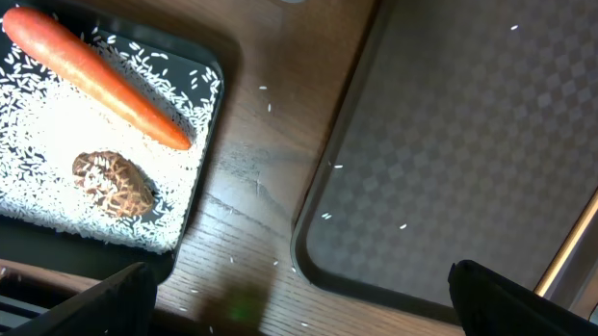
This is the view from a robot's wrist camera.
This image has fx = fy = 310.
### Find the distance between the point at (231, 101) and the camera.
10.1 inches.

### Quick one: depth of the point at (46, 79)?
9.3 inches.

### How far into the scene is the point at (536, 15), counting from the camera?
10.3 inches.

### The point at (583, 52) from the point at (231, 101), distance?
12.3 inches.

